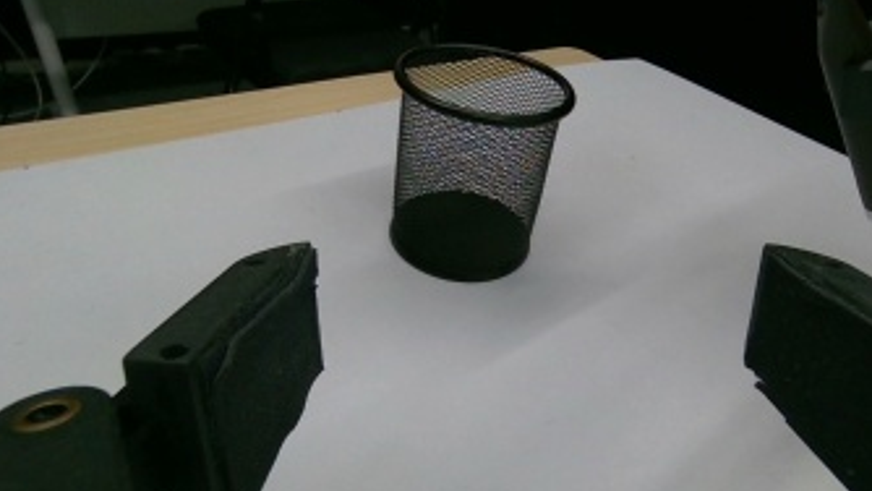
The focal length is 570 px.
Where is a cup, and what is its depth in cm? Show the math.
Location: (450, 233)
Edges: (480, 281), (484, 48)
Span in pixels = sqrt((484 - 480)^2 + (281 - 48)^2) = 233 px
Actual span ≈ 12.7 cm
Distance from the camera = focal length * actual span / span in pixels = 570 * 12.7 / 233 = 31.1 cm
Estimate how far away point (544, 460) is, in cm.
23.5
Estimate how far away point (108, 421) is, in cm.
6.2
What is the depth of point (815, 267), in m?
0.091
